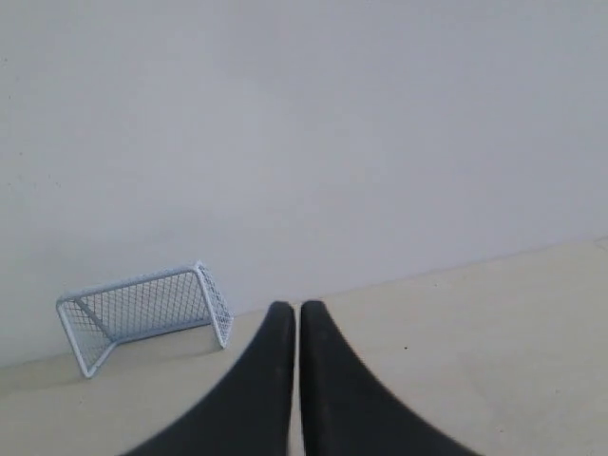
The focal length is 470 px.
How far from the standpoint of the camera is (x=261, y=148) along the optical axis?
0.637 meters

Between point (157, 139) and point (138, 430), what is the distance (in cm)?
35.8

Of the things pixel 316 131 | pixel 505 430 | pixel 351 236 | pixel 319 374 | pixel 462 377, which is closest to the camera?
pixel 319 374

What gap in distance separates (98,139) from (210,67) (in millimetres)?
183

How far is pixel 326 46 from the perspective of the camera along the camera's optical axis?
0.594m

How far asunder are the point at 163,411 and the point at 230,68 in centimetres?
42.2

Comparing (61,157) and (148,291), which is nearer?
(61,157)

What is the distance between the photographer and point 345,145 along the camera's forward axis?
2.079ft

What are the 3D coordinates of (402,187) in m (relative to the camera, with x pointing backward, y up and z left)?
(-0.650, 0.028, -0.138)

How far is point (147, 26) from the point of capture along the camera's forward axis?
0.592 meters

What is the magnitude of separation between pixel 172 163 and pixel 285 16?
245mm

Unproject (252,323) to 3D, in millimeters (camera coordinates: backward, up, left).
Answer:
(-686, -169, 74)

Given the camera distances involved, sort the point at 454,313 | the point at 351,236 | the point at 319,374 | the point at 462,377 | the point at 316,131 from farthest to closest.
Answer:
the point at 351,236 → the point at 316,131 → the point at 454,313 → the point at 462,377 → the point at 319,374

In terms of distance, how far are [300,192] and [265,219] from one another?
0.214 feet

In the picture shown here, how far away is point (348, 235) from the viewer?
2.212ft

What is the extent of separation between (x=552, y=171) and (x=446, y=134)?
6.06 inches

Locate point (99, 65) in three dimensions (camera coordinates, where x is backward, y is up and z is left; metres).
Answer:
(-0.608, 0.184, 0.262)

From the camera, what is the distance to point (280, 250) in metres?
0.684

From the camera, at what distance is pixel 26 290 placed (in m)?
0.712

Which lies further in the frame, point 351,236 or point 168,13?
point 351,236

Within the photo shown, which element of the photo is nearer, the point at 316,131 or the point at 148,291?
the point at 316,131

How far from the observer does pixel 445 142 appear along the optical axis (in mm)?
630

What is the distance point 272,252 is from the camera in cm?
68.5
